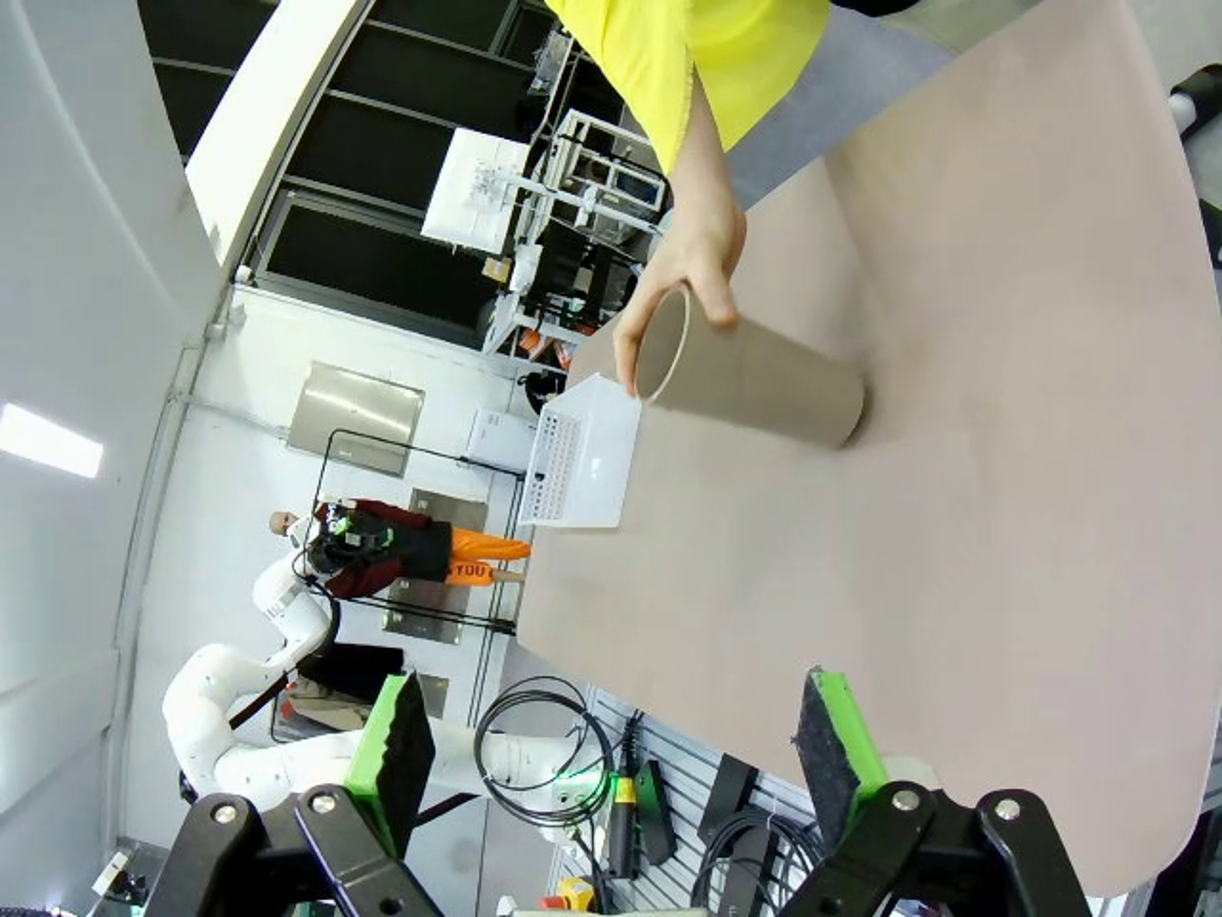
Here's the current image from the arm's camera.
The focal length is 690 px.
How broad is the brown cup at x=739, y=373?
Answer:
73 mm
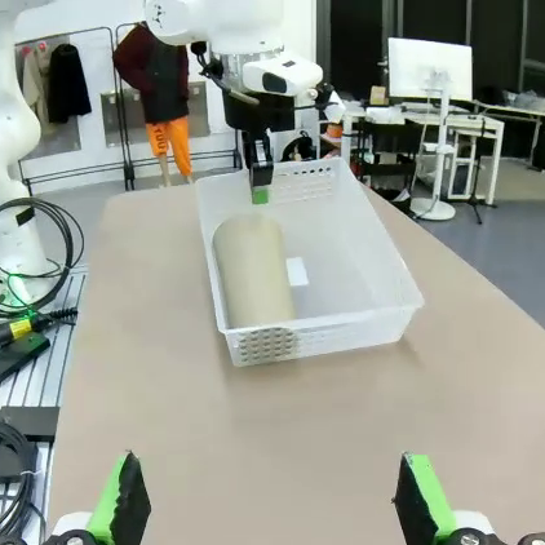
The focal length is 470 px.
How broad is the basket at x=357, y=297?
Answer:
217 mm
